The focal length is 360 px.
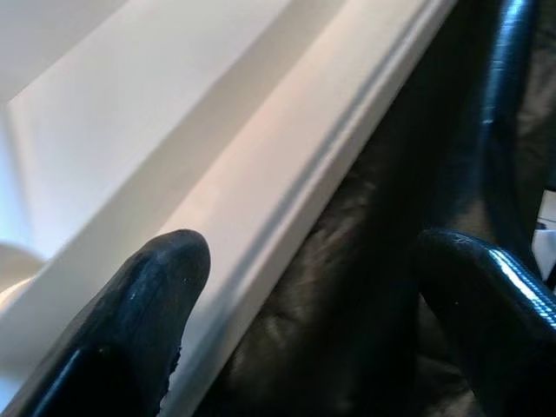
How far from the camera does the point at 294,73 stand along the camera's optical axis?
0.166 meters

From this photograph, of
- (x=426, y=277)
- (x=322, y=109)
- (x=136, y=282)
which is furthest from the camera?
(x=322, y=109)

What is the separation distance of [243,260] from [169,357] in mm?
45

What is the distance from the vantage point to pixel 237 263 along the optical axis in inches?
4.65

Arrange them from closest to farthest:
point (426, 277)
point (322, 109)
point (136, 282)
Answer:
point (136, 282) → point (426, 277) → point (322, 109)

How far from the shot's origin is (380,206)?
0.141 m

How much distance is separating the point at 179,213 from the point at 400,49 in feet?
0.408

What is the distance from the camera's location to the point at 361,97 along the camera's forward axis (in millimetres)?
151

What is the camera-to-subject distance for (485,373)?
0.071 meters

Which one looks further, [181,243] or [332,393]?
[332,393]

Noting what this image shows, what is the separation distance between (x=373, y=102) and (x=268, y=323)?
0.101 meters

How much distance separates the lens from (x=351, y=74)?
6.24 inches

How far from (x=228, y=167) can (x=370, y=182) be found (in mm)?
59

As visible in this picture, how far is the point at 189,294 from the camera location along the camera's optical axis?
8.9 centimetres

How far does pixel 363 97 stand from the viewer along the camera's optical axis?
0.496 ft

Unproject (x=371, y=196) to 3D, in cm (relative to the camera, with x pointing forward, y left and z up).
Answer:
(14.2, -3.5, 0.4)

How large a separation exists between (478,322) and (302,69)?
0.435ft

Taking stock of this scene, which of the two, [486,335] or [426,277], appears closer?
[486,335]

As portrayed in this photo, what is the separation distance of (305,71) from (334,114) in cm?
3.1

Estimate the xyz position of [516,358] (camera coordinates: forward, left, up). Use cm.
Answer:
(6.3, -4.2, -2.7)

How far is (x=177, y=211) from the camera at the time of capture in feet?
0.444

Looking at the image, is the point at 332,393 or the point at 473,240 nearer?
the point at 473,240

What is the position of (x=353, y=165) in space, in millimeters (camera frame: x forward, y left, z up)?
(149, -29, 17)
